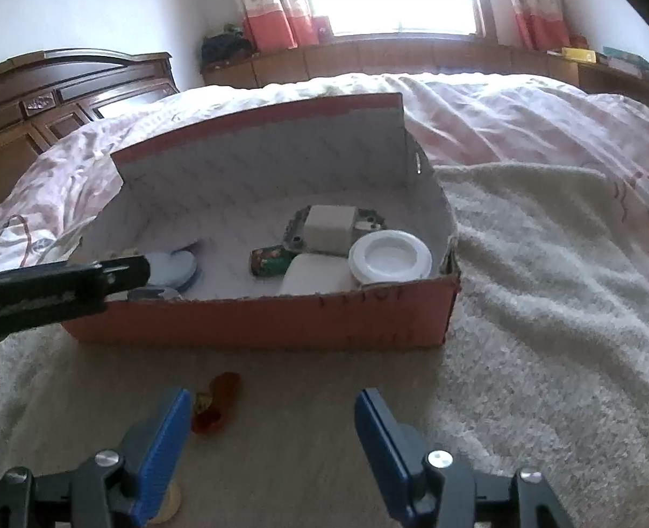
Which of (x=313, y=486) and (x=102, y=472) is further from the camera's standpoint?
(x=313, y=486)

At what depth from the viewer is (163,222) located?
12.23 inches

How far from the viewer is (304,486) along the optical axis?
12.4 centimetres

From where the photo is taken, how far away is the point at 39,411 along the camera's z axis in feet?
0.53

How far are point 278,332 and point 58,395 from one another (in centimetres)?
18.2

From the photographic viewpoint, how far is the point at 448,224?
0.547ft

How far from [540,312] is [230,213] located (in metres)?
0.26

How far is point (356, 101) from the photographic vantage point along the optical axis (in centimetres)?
23.1

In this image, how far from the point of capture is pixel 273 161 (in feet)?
0.90

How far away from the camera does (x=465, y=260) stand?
21.4 cm

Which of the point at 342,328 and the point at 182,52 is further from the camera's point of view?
the point at 182,52

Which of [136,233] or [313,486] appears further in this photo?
[136,233]

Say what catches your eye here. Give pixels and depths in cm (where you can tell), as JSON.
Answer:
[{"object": "cream fleece blanket", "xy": [526, 317], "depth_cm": 17.0}, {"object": "pale round disc", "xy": [169, 505]}, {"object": "dark wooden headboard", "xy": [69, 101], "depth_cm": 94.7}]

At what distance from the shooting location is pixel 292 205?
0.29 meters

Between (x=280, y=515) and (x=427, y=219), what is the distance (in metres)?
0.20

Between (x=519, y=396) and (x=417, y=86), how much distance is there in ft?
1.63

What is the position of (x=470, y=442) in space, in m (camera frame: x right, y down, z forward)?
(0.073, 0.079, 0.128)

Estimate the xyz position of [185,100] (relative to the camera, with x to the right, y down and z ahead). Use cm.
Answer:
(-44.9, -58.1, 96.8)
